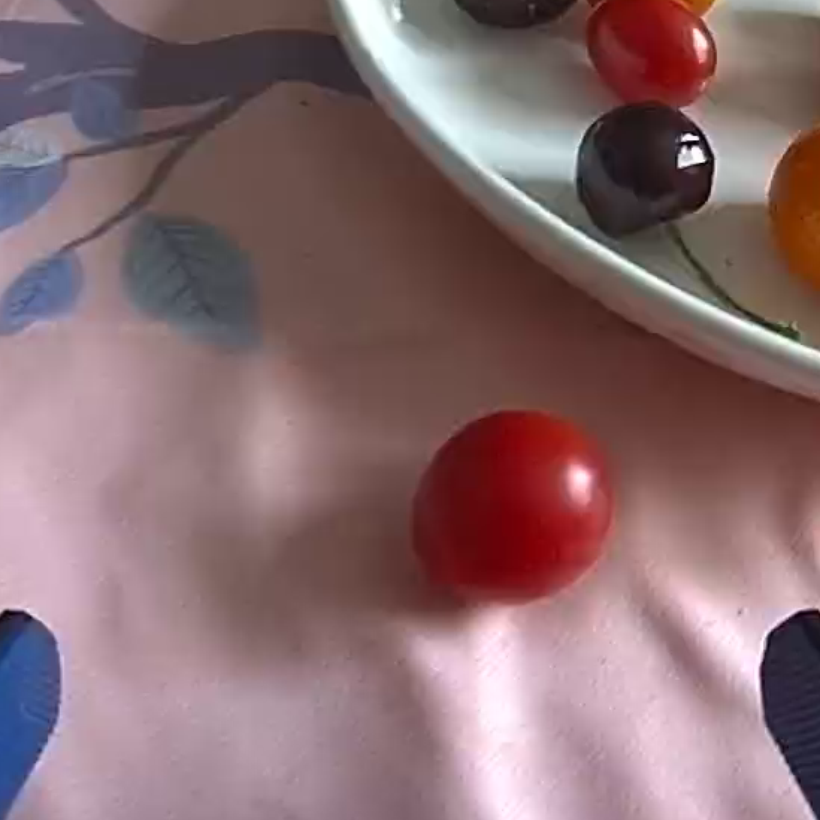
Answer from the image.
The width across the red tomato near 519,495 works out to 3.0 centimetres.
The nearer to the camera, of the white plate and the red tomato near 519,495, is the red tomato.
